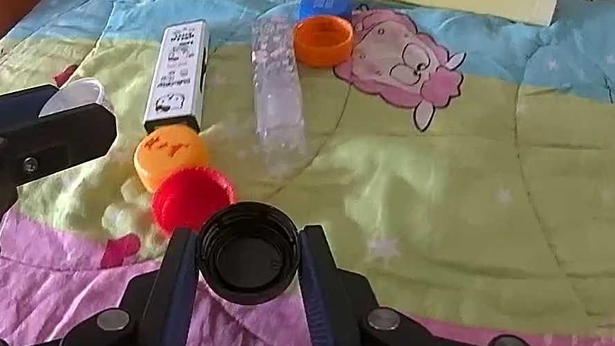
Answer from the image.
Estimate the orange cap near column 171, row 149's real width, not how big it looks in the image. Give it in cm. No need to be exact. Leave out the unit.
3
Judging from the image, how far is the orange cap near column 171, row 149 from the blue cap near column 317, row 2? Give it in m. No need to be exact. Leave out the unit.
0.12
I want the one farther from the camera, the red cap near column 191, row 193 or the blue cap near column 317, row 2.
blue cap
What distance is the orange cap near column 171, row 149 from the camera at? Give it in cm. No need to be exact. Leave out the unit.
17
